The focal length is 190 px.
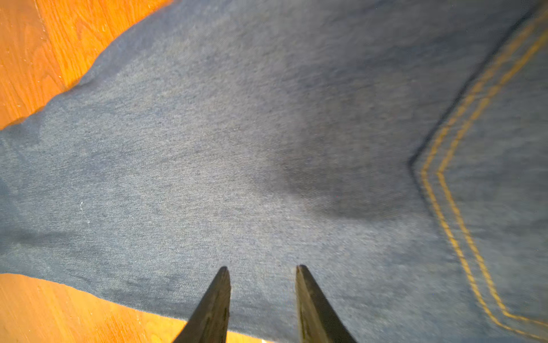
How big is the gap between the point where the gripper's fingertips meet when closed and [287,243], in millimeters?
45

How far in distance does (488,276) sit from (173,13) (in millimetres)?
227

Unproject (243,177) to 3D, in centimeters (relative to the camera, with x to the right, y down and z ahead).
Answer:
(-1.4, 0.7, 13.5)

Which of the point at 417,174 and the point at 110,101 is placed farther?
the point at 110,101

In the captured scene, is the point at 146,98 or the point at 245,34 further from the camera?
the point at 146,98

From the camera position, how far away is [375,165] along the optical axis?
0.359ft

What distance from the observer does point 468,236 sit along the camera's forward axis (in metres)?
0.098

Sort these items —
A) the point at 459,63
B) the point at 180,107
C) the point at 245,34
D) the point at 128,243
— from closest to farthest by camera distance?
the point at 459,63 → the point at 245,34 → the point at 180,107 → the point at 128,243

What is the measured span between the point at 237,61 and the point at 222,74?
0.012 meters

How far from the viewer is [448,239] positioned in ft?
0.332

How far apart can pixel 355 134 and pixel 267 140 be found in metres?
0.053

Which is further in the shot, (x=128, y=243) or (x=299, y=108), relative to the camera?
(x=128, y=243)

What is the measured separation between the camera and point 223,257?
15.3cm

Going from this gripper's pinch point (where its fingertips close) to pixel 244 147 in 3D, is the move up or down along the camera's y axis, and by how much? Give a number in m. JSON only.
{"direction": "up", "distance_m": 0.063}

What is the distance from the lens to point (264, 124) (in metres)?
0.124

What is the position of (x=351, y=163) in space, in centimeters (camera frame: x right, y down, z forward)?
(5.2, -0.2, 11.4)

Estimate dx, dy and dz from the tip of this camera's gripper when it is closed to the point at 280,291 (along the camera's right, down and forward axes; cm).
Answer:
(1.4, 3.8, 5.1)

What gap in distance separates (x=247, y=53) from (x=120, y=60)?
0.104 m

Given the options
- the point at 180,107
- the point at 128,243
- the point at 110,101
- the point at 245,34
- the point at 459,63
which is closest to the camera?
the point at 459,63

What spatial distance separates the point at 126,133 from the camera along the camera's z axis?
157 millimetres

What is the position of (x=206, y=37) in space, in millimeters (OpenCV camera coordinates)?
(-35, -77, 122)

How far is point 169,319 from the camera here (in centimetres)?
20.4

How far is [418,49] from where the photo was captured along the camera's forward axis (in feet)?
0.307

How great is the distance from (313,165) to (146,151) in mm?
130

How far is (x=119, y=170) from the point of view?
6.62 inches

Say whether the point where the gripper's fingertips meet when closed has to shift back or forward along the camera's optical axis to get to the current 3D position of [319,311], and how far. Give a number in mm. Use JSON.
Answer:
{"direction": "back", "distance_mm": 28}

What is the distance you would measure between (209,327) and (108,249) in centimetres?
20.7
